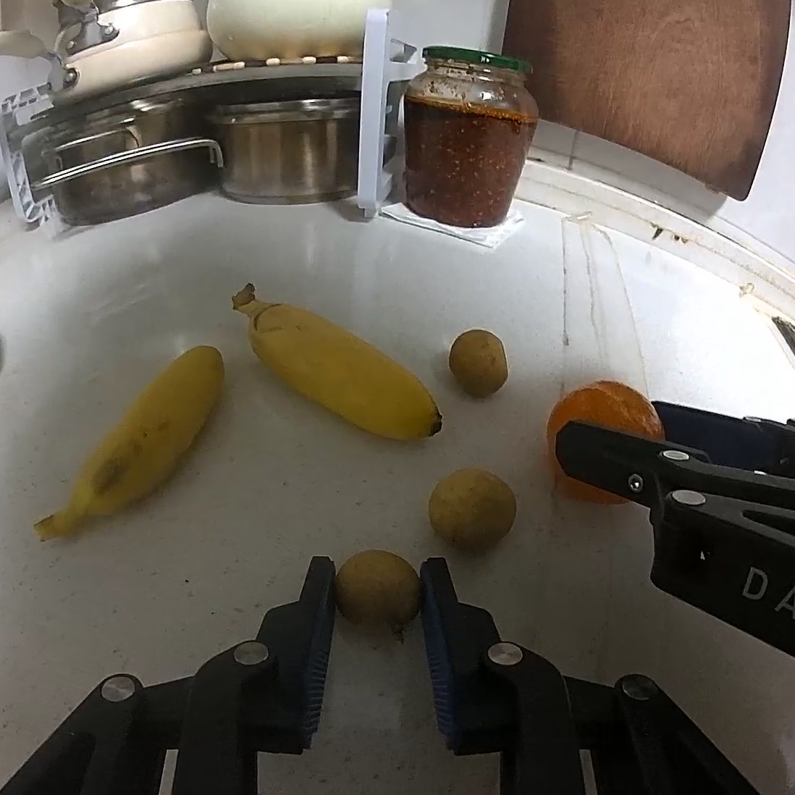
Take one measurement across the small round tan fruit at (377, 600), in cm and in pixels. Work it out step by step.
Physical span ≈ 2.2 cm
Edges: (377, 549), (377, 632)
Apparent span = 632 − 549 = 83 px
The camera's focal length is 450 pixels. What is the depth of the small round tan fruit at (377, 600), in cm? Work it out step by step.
Depth = focal length × physical span ÷ apparent span = 450 × 2.2 ÷ 83 = 11.9 cm
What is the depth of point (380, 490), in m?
0.153
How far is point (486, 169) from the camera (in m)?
0.267
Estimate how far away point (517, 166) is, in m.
0.274
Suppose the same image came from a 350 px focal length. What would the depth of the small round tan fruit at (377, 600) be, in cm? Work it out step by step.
Depth = focal length × physical span ÷ apparent span = 350 × 2.2 ÷ 83 = 9.3 cm
